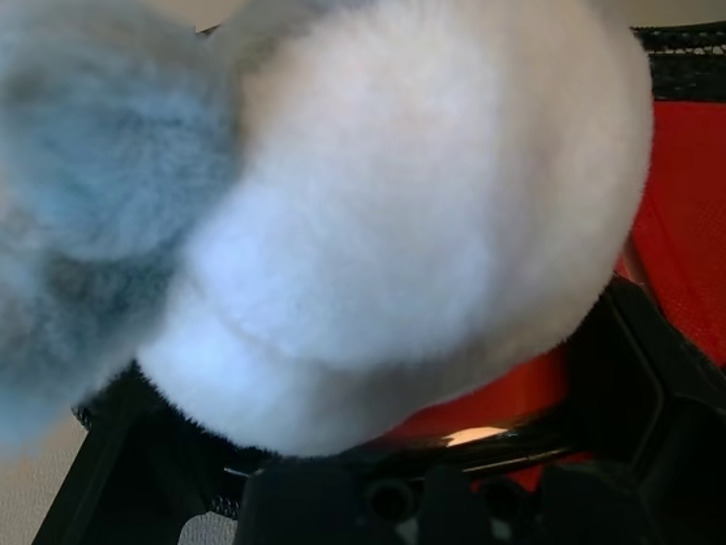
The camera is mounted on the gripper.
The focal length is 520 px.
Prompt: Is the spot at pixel column 627, row 316 nearer to the camera than the spot at pixel column 288, row 490, or the other way round?
Response: spot at pixel column 288, row 490

Prompt: Taking depth into account, what's the distance between the spot at pixel column 162, row 507 and the spot at pixel column 467, row 492, in millimetres? Roughly is fine. Number only.
Response: 49

Prompt: In this picture, how far from the camera is the spot at pixel column 162, row 507, in millimetres? Roughly is fine. Number only.
Response: 81

